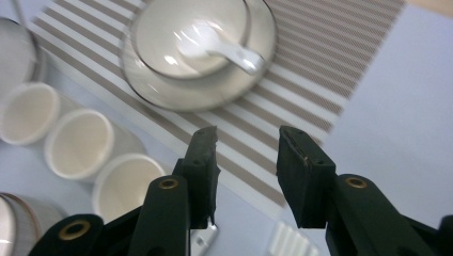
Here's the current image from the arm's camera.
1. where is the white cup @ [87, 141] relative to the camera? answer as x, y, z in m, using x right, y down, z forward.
(-0.142, 0.013, 0.237)
